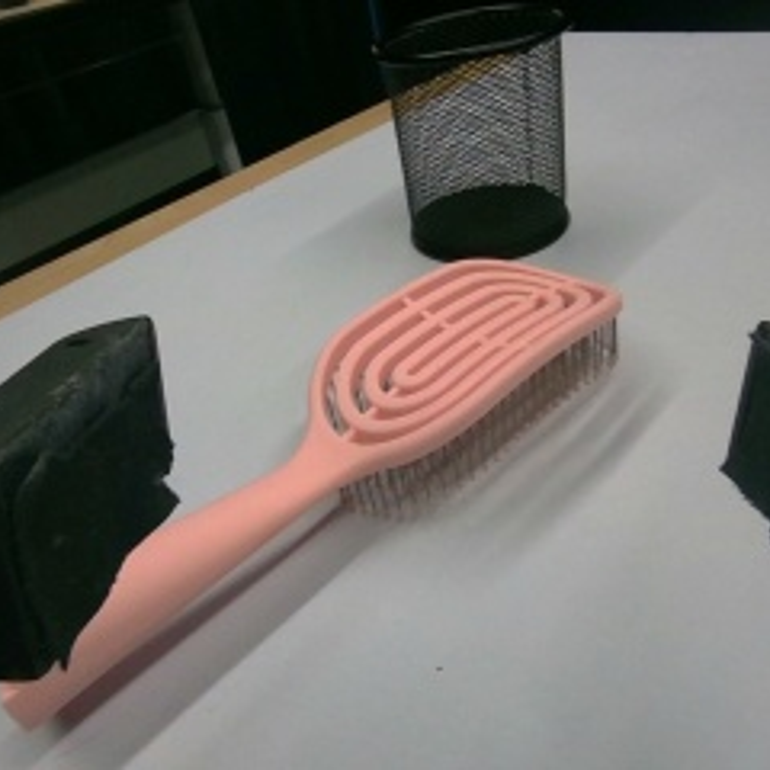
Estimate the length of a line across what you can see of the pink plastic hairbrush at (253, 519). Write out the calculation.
Physical size ≈ 22.2 cm
Edges: (7, 710), (568, 276)
Size in pixels = √((568 − 7)² + (710 − 276)²) = 709 px
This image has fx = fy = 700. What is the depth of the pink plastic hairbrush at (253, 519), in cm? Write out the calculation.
Distance = focal length × physical size ÷ size in pixels = 700 × 22.2 ÷ 709 = 21.9 cm
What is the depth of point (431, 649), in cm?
18.1
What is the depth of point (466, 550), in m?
0.20
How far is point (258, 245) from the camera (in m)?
0.41
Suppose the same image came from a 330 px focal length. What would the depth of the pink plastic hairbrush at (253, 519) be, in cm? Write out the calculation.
Distance = focal length × physical size ÷ size in pixels = 330 × 22.2 ÷ 709 = 10.3 cm
